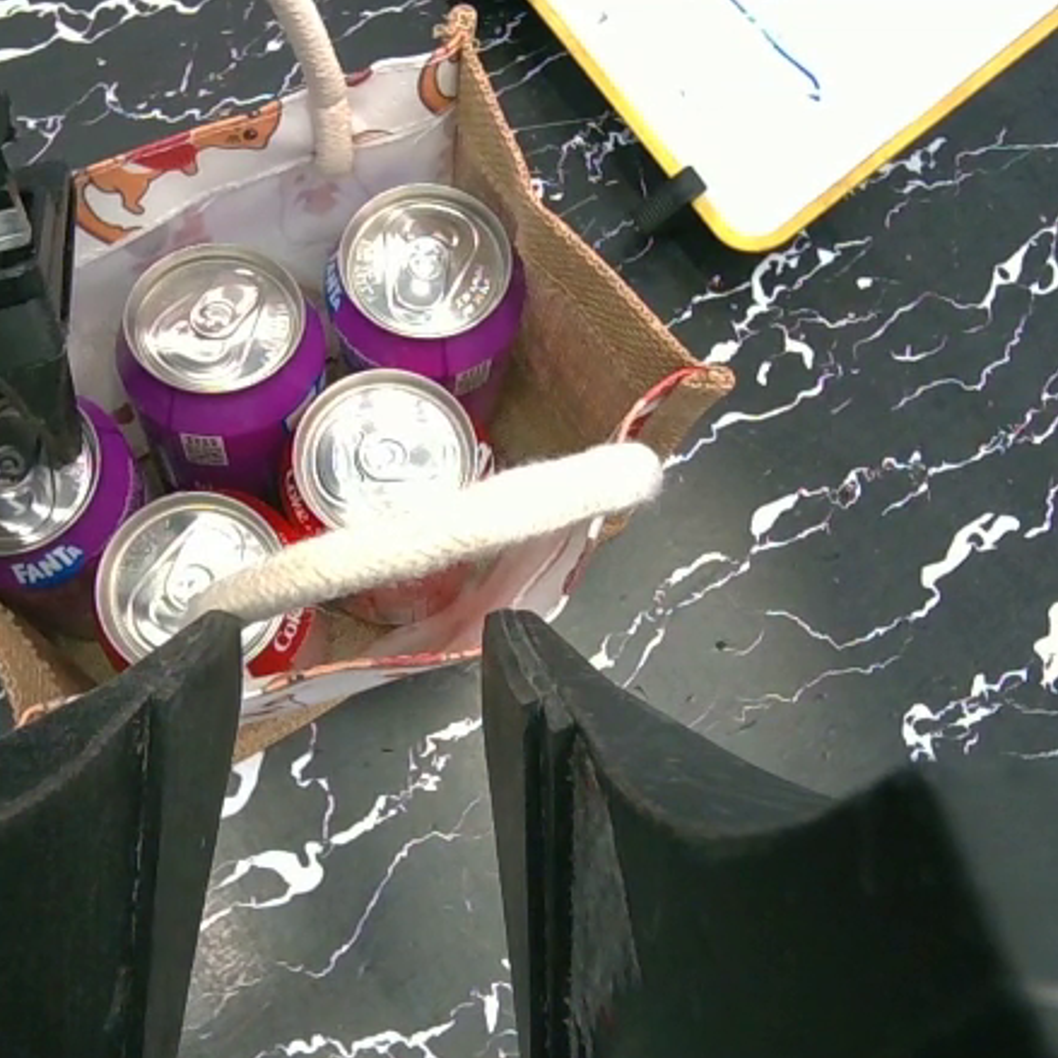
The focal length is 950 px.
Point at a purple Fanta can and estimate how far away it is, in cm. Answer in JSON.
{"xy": [425, 275], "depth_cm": 29.3}
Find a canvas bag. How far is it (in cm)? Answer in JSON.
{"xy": [271, 179], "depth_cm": 29.7}
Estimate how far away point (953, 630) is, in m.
0.39
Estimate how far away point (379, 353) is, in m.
0.29
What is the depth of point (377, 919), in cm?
35.1
